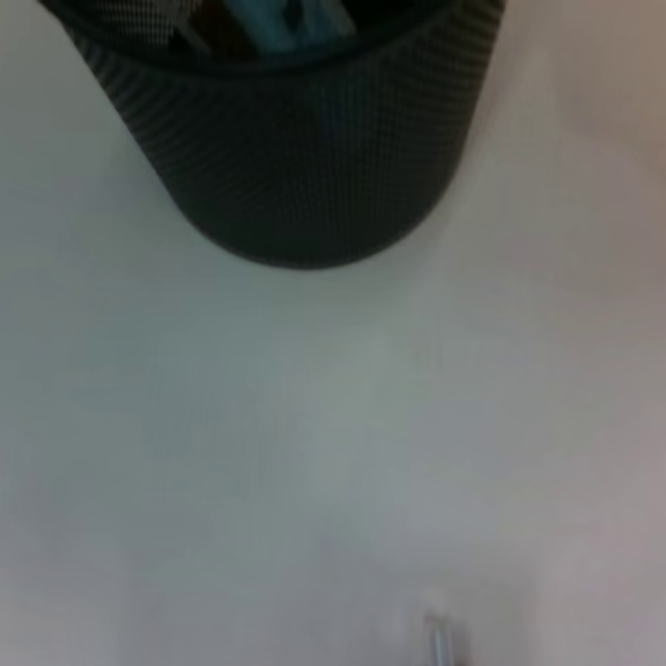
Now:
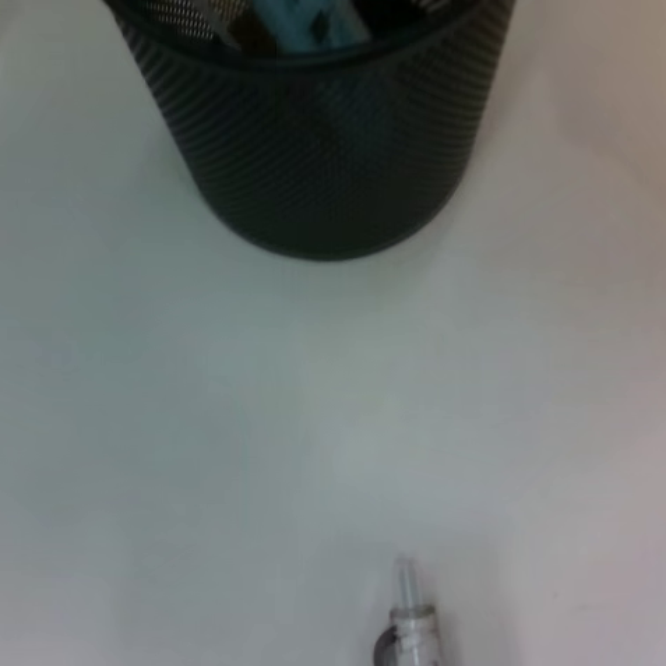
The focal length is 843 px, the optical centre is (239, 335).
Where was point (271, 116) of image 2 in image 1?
[241, 123]
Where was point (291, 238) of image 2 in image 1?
[271, 246]
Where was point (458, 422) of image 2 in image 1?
[460, 440]
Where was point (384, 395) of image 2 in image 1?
[379, 413]
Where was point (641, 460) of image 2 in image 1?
[658, 475]
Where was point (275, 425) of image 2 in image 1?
[262, 448]
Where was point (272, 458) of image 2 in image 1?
[260, 485]
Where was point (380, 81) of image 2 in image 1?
[364, 81]
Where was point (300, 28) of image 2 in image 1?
[273, 17]
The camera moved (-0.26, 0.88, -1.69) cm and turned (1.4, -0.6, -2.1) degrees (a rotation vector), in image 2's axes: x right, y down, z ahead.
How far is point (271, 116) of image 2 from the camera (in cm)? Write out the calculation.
Same point in image 1: (241, 123)
Lens distortion: small
With the camera's turn undone = (241, 123) rotated by (-1.4, 0.6, 2.1) degrees = (257, 145)
Shift in y = 145 - 116 = 29 px
Pixels from centre = 145 - 335 = -190 px
Depth = (focal length · move down - pixels from centre · move ahead) / shift = (843 · 0.88 - (-190) · (-1.69)) / 29 = (741.84 - 321.1) / 29 = 420.74 / 29 = 14.5 cm
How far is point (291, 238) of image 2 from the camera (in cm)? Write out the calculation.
Same point in image 1: (271, 246)
Lens distortion: small
With the camera's turn undone = (271, 246) rotated by (-1.4, 0.6, 2.1) degrees = (283, 268)
Shift in y = 268 - 238 = 30 px
Pixels from centre = 268 - 335 = -67 px
Depth = (focal length · move down - pixels from centre · move ahead) / shift = (843 · 0.88 - (-67) · (-1.69)) / 30 = (741.84 - 113.23) / 30 = 628.61 / 30 = 21.0 cm
